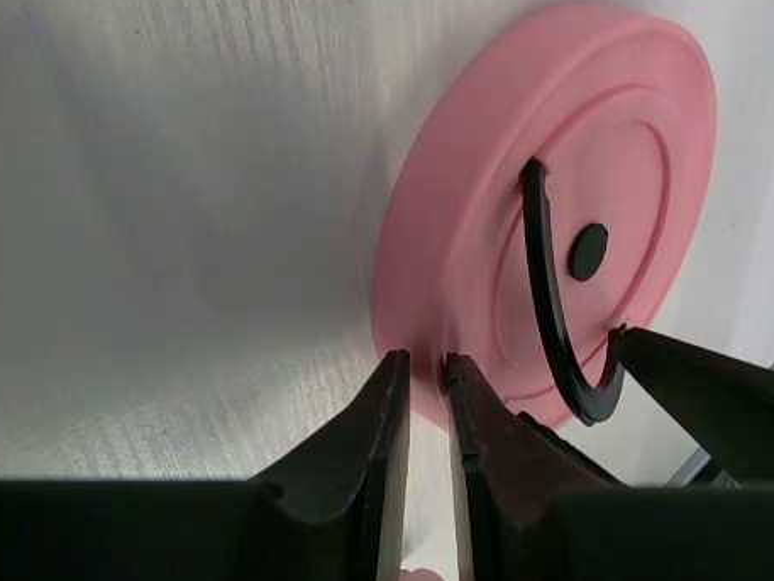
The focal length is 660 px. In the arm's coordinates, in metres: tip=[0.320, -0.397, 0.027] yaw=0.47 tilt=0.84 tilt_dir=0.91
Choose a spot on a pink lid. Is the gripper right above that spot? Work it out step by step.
Pink lid: pixel (597, 90)
Spot straight below the gripper: (431, 369)
Gap right in the image ≈ 0.047 m
Gap up in the image ≈ 0.056 m
Image right, in the arm's axes = (cos(yaw), sin(yaw)) = (cos(0.47), sin(0.47)) = (0.892, 0.453)
Image up, in the arm's axes = (-sin(yaw), cos(yaw)) = (-0.453, 0.892)
Move = gap right * image right + gap up * image up = 0.047 * (0.892, 0.453) + 0.056 * (-0.453, 0.892) = (0.017, 0.071) m
Goal = tip + move = (0.320, -0.397) + (0.017, 0.071) = (0.337, -0.326) m
Length of the move = sqrt(0.017^2 + 0.071^2) = 0.073 m
Lined up (within 0.02 m)? 0.073 >= 0.02, so no
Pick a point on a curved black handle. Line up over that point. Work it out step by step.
Curved black handle: pixel (593, 405)
Spot straight below the gripper: (431, 369)
Gap right in the image ≈ 0.037 m
Gap up in the image ≈ -0.019 m
Image right, in the arm's axes = (cos(yaw), sin(yaw)) = (cos(0.47), sin(0.47)) = (0.892, 0.453)
Image up, in the arm's axes = (-sin(yaw), cos(yaw)) = (-0.453, 0.892)
Move = gap right * image right + gap up * image up = 0.037 * (0.892, 0.453) + (-0.019) * (-0.453, 0.892) = (0.042, 0.000) m
Goal = tip + move = (0.320, -0.397) + (0.042, 0.000) = (0.362, -0.397) m
Length of the move = sqrt(0.042^2 + 0.000^2) = 0.042 m
Lined up already (within 0.02 m)? 0.042 >= 0.02, so no
